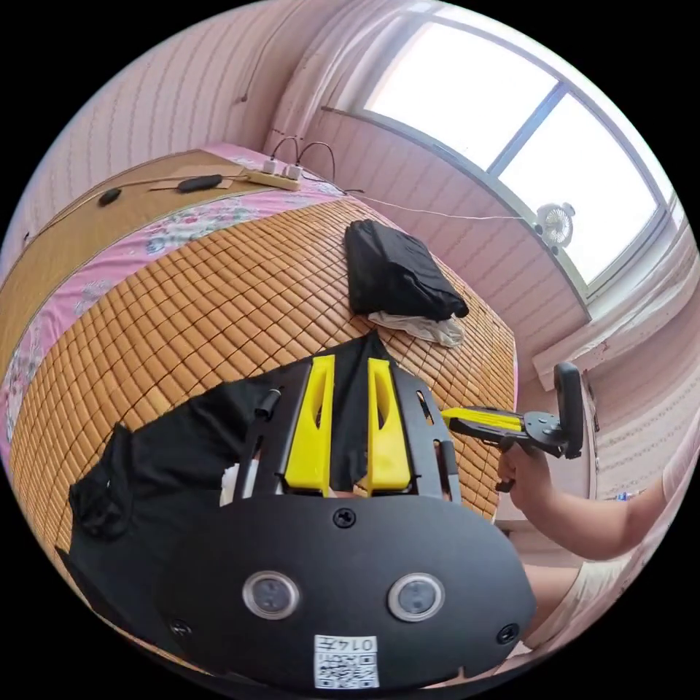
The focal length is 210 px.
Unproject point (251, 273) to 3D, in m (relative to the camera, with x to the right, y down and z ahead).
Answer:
(-0.219, -0.177, 0.394)

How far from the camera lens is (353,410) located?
1.124 feet

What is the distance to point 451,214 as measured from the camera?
3.650 feet

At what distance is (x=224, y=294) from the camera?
0.346m

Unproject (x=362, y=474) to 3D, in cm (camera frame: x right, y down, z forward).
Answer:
(1.5, 18.6, 29.1)

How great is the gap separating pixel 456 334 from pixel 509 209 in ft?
3.908

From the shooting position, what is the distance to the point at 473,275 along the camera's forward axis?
4.316 ft

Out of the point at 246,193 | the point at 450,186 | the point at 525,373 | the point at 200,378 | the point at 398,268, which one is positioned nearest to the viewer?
the point at 200,378

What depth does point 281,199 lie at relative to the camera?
606 mm

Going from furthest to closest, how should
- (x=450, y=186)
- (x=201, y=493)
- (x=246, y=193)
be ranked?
(x=450, y=186) → (x=246, y=193) → (x=201, y=493)

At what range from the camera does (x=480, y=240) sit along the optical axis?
112.3 cm

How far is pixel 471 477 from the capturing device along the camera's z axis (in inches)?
14.39

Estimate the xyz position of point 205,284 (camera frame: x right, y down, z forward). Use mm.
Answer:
(-300, -146, 342)

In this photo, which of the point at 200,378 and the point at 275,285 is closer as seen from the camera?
the point at 200,378

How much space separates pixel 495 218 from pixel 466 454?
1437mm

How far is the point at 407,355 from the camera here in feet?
1.492

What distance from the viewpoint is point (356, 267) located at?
0.482m

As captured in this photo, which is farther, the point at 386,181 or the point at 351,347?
the point at 386,181

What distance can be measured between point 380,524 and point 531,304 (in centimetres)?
179.4

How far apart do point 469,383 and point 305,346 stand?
432 millimetres

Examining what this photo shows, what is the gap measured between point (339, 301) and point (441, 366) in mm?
292

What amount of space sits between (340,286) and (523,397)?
1966 millimetres

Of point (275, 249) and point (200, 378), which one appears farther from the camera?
point (275, 249)
